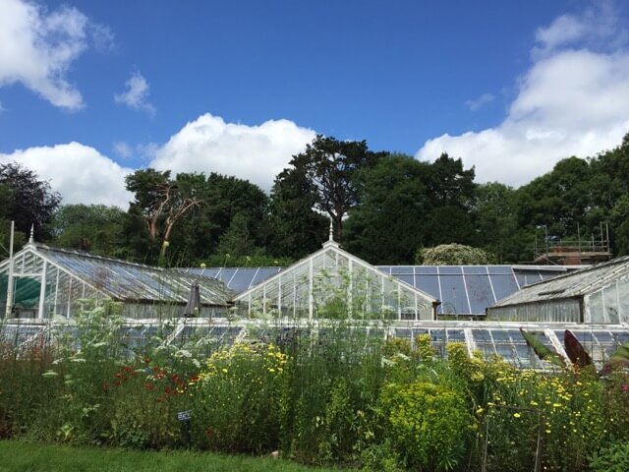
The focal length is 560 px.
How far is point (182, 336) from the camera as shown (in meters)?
7.06

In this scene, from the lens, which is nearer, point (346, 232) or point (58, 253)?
point (58, 253)

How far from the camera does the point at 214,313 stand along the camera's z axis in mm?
21109

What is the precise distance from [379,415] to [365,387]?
320 millimetres

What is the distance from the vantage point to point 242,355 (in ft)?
20.0

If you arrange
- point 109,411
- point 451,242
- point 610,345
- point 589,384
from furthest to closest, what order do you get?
point 451,242 → point 610,345 → point 109,411 → point 589,384

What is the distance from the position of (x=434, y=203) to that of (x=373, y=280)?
3912 cm

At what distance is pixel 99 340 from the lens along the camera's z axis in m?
6.71

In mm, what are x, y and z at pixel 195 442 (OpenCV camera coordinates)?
(-1224, 2120, 5773)

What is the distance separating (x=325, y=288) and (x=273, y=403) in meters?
1.48

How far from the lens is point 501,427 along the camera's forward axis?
514 cm

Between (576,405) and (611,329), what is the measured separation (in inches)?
191

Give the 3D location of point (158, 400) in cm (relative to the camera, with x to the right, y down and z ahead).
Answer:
(-161, 170, 583)

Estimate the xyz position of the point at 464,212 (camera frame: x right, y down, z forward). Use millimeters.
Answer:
(11498, -1772, 43219)

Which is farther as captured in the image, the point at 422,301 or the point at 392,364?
the point at 422,301

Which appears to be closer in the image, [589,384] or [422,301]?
[589,384]

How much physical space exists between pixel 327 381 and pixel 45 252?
14657 mm

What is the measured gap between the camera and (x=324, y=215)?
4691 centimetres

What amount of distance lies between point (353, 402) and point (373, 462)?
24.8 inches

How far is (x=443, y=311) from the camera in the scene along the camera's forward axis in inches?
965

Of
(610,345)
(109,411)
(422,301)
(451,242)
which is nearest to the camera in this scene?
(109,411)

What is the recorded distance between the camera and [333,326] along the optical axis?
608cm

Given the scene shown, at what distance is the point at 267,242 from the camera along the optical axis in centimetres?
4603
